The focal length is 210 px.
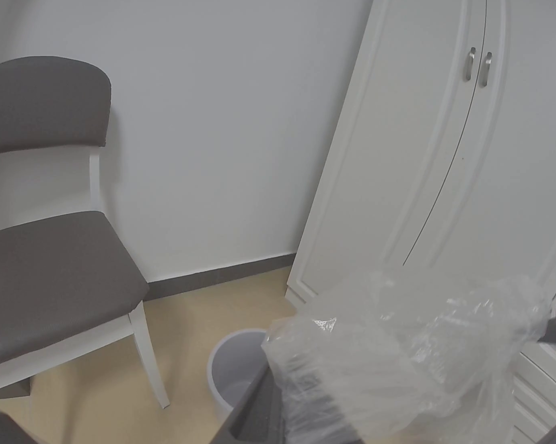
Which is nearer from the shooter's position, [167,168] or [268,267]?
[167,168]

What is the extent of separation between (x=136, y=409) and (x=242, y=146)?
2.961 ft

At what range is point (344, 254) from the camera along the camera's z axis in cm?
69.6

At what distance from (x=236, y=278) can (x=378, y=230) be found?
72.1 centimetres

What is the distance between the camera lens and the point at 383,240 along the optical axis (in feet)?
1.93

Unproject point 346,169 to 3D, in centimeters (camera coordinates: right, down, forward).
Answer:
(22.8, -18.0, 68.1)

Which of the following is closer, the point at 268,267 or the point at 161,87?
the point at 161,87

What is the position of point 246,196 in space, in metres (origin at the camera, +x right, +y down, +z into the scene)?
(-0.132, -0.106, 0.861)

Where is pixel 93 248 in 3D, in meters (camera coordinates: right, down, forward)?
(-0.333, 0.036, 0.299)

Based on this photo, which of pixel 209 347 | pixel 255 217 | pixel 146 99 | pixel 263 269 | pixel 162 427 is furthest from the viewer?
pixel 263 269

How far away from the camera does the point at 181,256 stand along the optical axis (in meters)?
0.78

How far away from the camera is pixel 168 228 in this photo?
0.70m

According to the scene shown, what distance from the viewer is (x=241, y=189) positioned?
0.83 metres

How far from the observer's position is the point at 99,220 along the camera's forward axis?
0.40m

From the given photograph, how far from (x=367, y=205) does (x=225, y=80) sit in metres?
0.60

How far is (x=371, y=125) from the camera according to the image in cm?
60.0

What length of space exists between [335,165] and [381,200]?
209 millimetres

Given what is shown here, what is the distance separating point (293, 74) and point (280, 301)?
38.60 inches

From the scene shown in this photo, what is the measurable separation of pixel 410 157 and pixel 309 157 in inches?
20.90

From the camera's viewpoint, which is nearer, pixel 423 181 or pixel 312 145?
pixel 423 181

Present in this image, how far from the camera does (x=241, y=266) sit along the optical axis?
3.307ft

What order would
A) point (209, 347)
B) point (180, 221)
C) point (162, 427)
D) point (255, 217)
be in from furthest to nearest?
1. point (255, 217)
2. point (180, 221)
3. point (209, 347)
4. point (162, 427)

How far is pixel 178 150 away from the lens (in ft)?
2.02
